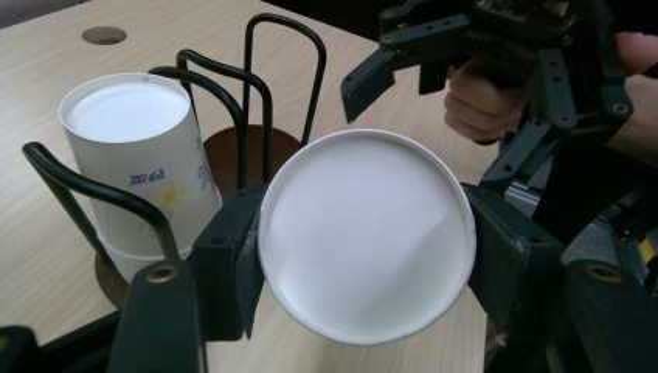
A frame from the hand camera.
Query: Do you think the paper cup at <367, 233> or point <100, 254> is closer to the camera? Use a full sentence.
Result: Comparing how far the paper cup at <367, 233> and point <100, 254> are from the camera, the nearer is the paper cup at <367, 233>.
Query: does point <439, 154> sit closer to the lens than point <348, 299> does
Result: no
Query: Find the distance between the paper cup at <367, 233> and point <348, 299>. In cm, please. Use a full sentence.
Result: Point <348, 299> lies at a distance from the paper cup at <367, 233> of about 1.7 cm.
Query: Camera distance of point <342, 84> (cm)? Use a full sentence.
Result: The camera's distance to point <342, 84> comes out to 17.6 cm.
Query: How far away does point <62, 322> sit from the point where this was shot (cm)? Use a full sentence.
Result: In this image, the depth of point <62, 322> is roughly 20.8 cm.
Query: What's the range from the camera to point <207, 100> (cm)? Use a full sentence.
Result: The depth of point <207, 100> is 37.6 cm.
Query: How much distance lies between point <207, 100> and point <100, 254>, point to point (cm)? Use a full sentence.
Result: Taking depth into account, point <207, 100> and point <100, 254> are 21.4 cm apart.
